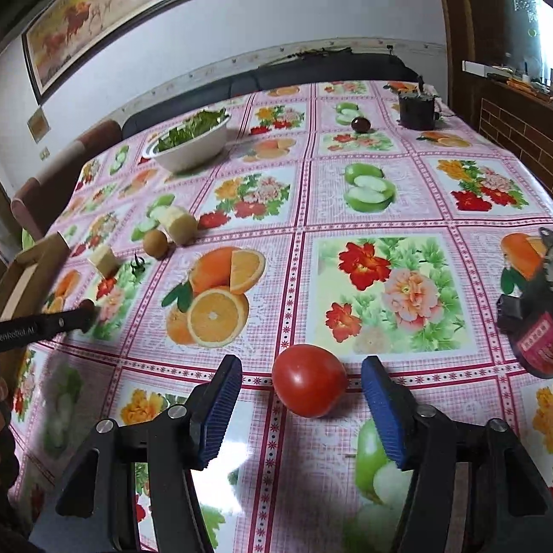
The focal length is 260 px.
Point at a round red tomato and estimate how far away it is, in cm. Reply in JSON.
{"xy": [309, 380], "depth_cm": 10.5}
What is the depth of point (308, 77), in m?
1.024
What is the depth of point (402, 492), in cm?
8.5
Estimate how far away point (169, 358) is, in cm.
15.3
